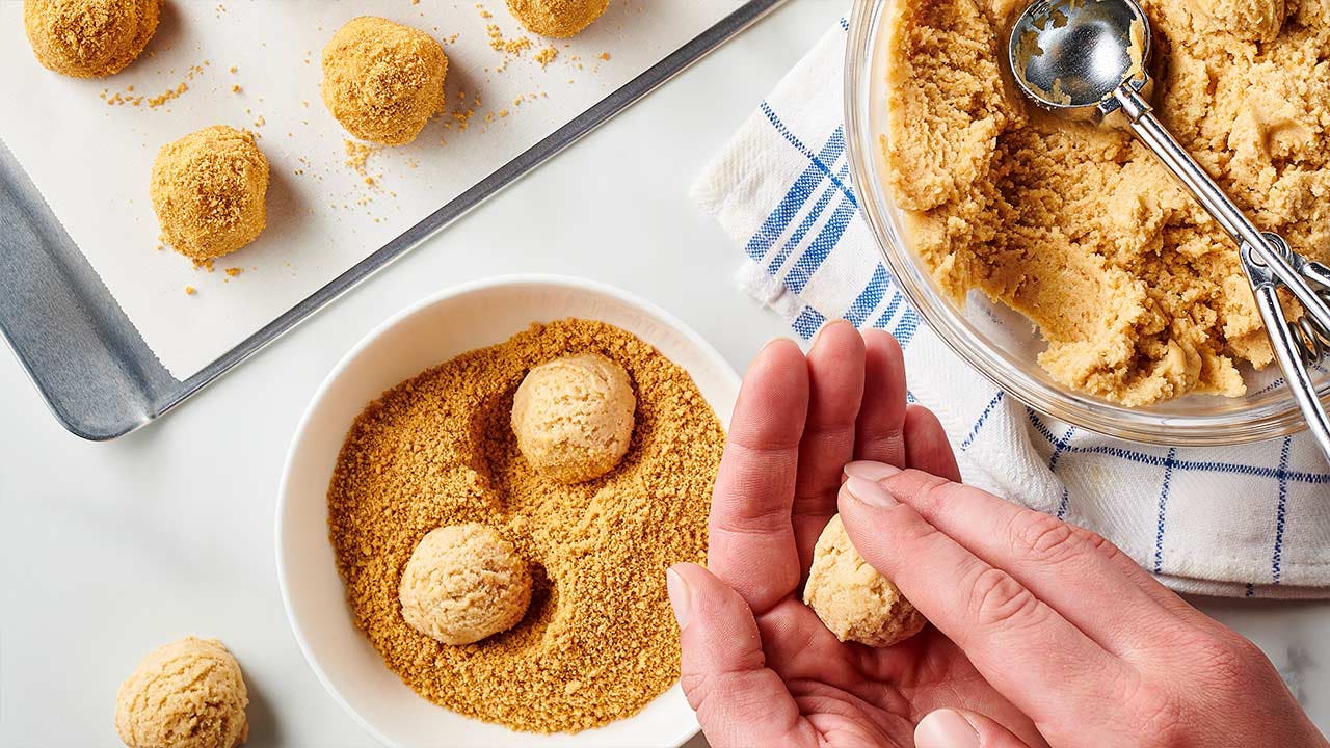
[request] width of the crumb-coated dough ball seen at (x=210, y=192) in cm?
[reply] 4.0 centimeters.
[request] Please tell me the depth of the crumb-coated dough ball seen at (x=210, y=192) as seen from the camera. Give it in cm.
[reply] 37.8 centimeters.
